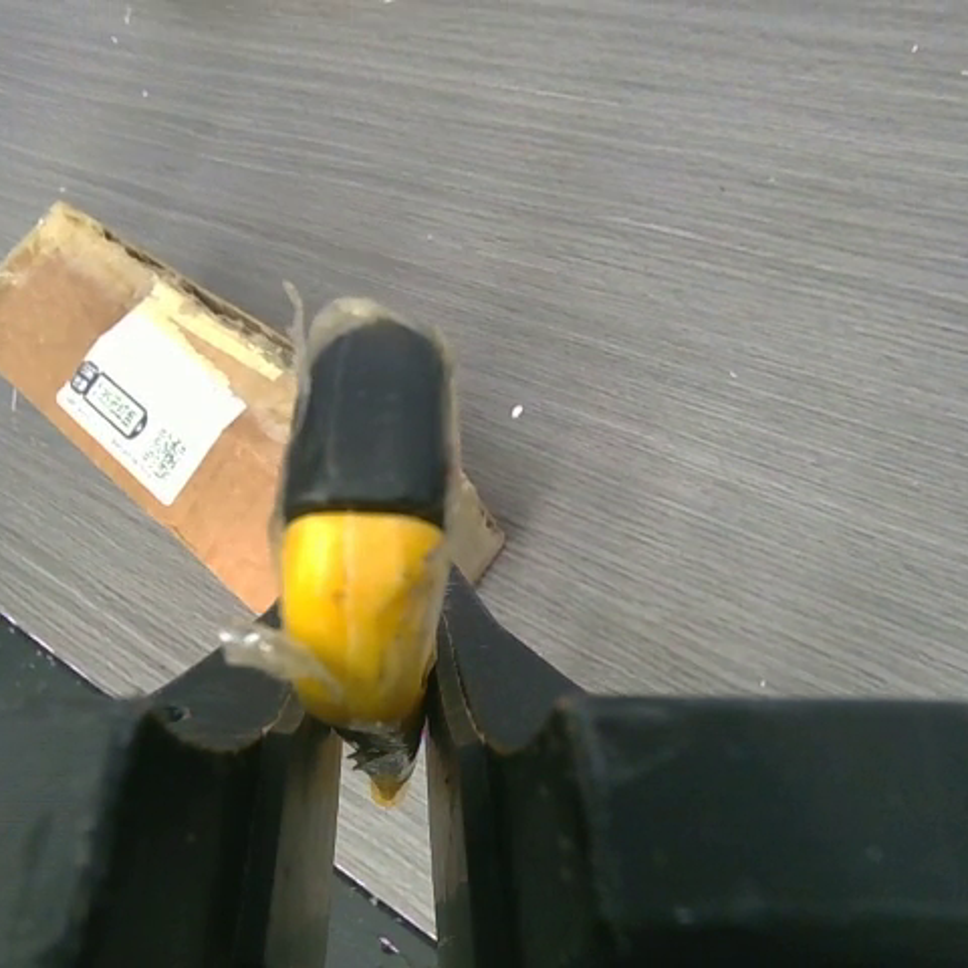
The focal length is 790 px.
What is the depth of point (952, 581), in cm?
25.0
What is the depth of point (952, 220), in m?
0.28
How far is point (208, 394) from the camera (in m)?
0.28
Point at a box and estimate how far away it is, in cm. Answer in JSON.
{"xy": [83, 321], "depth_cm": 31.3}
